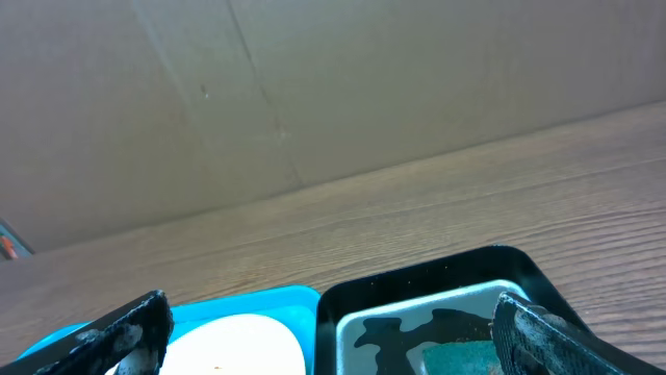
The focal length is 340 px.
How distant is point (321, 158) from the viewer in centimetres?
62.8

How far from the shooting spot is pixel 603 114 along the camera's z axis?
0.538 m

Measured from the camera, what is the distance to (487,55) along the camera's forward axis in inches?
20.28

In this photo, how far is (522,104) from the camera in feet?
1.787

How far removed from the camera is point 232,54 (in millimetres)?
553

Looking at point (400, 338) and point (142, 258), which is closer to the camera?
point (400, 338)

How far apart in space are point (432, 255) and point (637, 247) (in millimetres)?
182

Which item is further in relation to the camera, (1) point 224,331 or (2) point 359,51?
(2) point 359,51

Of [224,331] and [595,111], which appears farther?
[595,111]

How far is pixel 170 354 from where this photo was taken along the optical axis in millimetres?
340

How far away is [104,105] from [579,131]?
0.814 m

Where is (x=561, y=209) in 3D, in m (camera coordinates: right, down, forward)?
(0.262, 0.027, 0.379)

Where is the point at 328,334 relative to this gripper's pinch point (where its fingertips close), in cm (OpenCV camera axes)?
(-0.1, 10.1, 21.4)

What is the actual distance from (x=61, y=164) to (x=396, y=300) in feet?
2.433

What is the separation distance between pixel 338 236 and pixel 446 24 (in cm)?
35.3

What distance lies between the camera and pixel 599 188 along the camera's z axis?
1.281ft

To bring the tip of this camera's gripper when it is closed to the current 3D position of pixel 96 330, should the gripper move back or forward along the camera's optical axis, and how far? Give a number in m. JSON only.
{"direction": "back", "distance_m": 0.027}

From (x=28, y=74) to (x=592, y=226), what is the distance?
2.921ft

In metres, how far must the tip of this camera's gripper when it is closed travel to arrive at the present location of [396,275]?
0.238

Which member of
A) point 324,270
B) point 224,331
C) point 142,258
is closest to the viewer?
point 224,331

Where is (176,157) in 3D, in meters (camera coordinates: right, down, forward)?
(-0.300, -0.055, 0.658)

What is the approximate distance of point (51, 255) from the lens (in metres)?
0.787

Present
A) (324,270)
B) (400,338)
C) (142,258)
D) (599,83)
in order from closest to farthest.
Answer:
1. (400,338)
2. (324,270)
3. (599,83)
4. (142,258)

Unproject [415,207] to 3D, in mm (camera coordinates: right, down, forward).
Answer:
(122, 31, 480)

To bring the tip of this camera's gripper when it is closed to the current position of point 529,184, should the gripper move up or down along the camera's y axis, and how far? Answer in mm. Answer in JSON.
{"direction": "up", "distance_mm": 37}

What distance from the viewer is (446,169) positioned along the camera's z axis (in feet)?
1.797

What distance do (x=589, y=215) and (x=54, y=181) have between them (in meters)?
0.946
